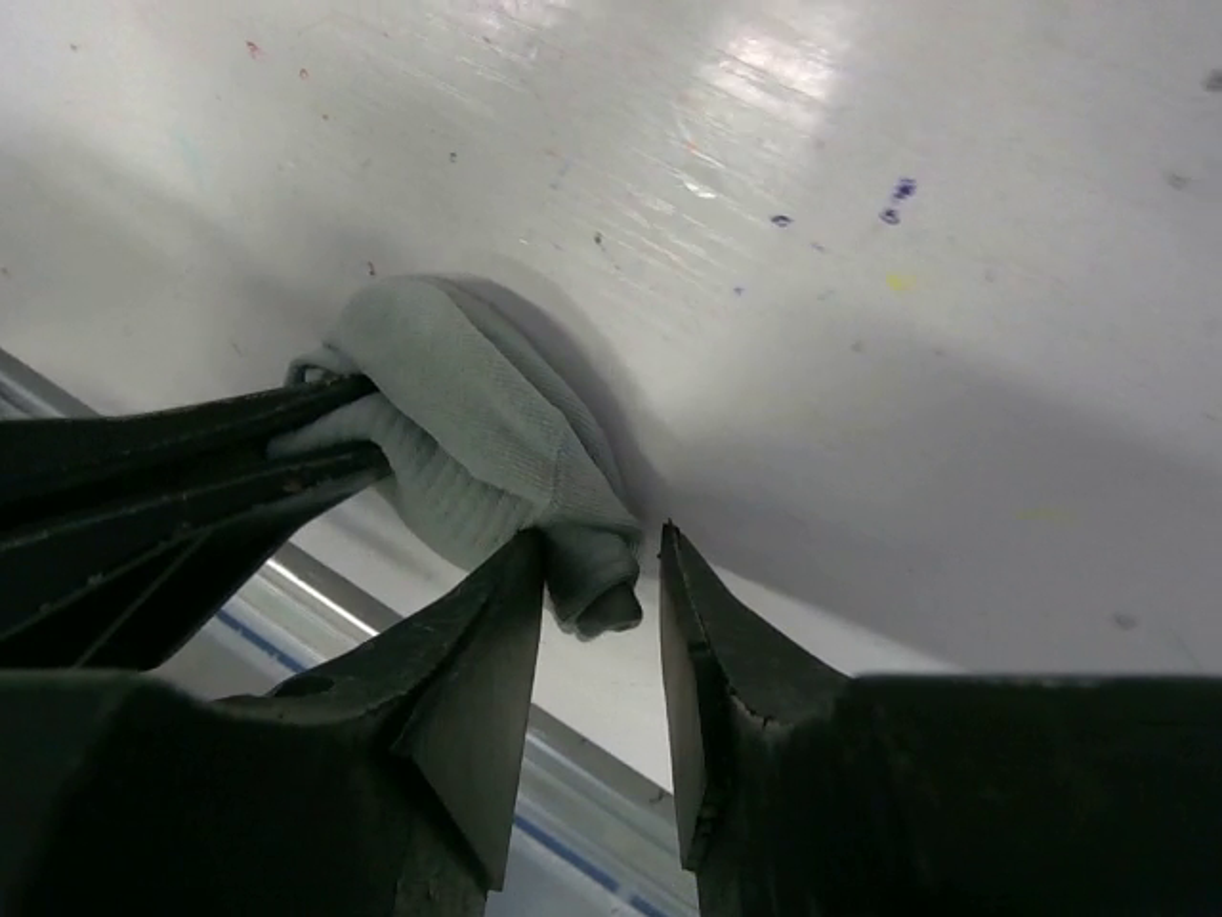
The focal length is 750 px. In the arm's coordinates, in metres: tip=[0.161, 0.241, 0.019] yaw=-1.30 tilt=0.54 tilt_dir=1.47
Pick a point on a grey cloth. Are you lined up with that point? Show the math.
Grey cloth: at (499, 453)
Where the gripper would land: (599, 547)
Gap right in the image: about -0.014 m
Gap up in the image: about 0.026 m
Image right, in the arm's axes = (cos(yaw), sin(yaw)) = (cos(-1.30), sin(-1.30)) = (0.267, -0.964)
Image up, in the arm's axes = (-sin(yaw), cos(yaw)) = (0.964, 0.267)
Move = gap right * image right + gap up * image up = -0.014 * (0.267, -0.964) + 0.026 * (0.964, 0.267) = (0.021, 0.020) m
Goal = tip + move = (0.161, 0.241) + (0.021, 0.020) = (0.182, 0.261) m
Distance to move = sqrt(0.021^2 + 0.020^2) = 0.029 m
Lined up (within 0.02 m)? 0.029 >= 0.02, so no
